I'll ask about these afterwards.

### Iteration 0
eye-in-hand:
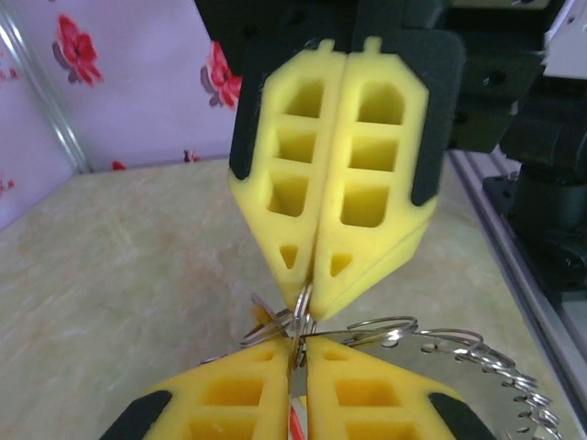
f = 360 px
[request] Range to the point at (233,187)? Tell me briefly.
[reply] About 9.0 cm.
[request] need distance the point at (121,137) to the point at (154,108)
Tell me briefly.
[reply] Looks like 10.7 cm.
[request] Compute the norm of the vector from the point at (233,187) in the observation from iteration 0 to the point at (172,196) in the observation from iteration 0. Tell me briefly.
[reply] Looks like 52.2 cm.
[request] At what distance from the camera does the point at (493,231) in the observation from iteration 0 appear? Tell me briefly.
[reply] The camera is 38.2 cm from the point at (493,231) in the observation from iteration 0.

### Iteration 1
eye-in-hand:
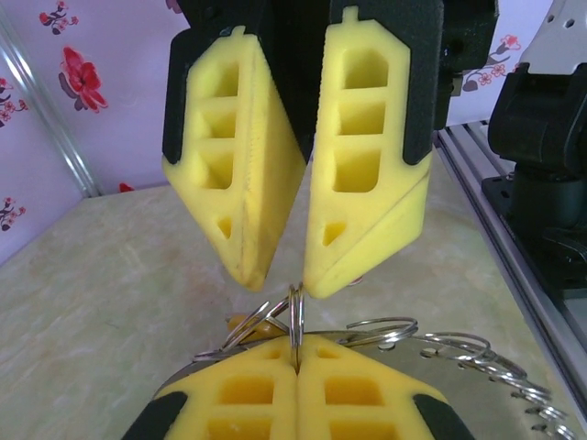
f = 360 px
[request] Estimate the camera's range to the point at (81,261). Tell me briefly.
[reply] 52.9 cm from the camera.
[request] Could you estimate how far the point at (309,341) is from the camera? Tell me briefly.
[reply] The point at (309,341) sits about 8.6 cm away.
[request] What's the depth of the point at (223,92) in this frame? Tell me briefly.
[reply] Its depth is about 10.0 cm.

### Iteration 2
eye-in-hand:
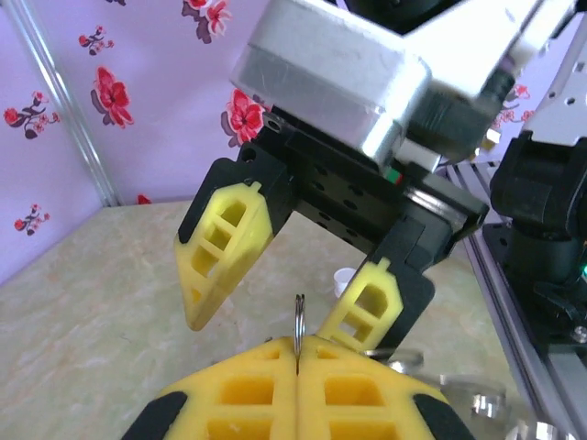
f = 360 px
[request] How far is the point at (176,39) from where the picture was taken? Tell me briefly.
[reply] About 64.3 cm from the camera.

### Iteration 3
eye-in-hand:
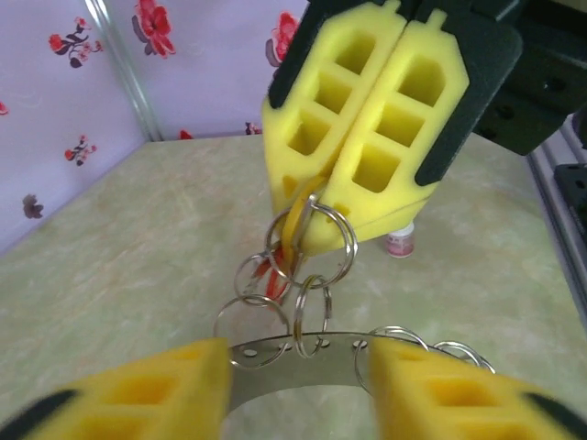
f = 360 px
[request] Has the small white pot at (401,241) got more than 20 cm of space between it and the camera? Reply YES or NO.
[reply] YES.
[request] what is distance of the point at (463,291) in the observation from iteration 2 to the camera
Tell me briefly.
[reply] About 38.9 cm from the camera.
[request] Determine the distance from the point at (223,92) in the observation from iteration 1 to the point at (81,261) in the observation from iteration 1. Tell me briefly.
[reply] Estimated: 52.9 cm.
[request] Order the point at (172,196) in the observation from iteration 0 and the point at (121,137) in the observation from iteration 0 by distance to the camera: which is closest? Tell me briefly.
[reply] I'd say the point at (172,196) in the observation from iteration 0.
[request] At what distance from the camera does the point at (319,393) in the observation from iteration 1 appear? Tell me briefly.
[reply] Looks like 6.4 cm.
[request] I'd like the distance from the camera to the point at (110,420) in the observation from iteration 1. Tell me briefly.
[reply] Maybe 29.2 cm.
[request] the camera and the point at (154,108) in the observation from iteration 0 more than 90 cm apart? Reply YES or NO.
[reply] NO.
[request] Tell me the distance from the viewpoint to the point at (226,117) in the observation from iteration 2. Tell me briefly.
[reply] The depth is 70.0 cm.
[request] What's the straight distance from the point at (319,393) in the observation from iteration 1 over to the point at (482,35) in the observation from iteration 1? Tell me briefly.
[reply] They're about 10.7 cm apart.
